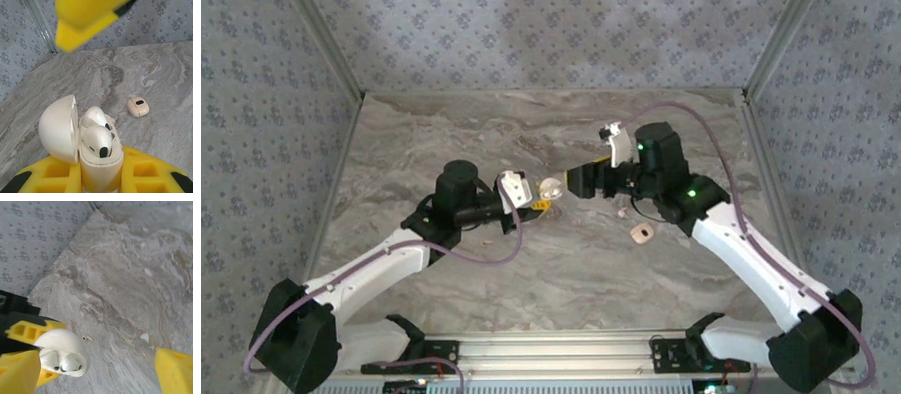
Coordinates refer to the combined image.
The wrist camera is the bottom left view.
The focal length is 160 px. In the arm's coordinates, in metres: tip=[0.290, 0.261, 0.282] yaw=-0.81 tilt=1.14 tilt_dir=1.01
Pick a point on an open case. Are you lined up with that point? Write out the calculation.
Open case: at (63, 355)
Going straight down, the gripper lands at: (167, 391)
Gap right in the image: about -0.045 m
Gap up in the image: about 0.012 m
Image right, in the arm's axes = (cos(yaw), sin(yaw)) = (cos(-0.81), sin(-0.81)) = (0.689, -0.724)
Image up, in the arm's axes = (-sin(yaw), cos(yaw)) = (0.724, 0.689)
Move = gap right * image right + gap up * image up = -0.045 * (0.689, -0.724) + 0.012 * (0.724, 0.689) = (-0.022, 0.041) m
New position = tip + move = (0.290, 0.261) + (-0.022, 0.041) = (0.268, 0.302) m
Distance to move = sqrt((-0.022)^2 + 0.041^2) = 0.047 m
Lined up (within 0.02 m)? 0.047 >= 0.02, so no
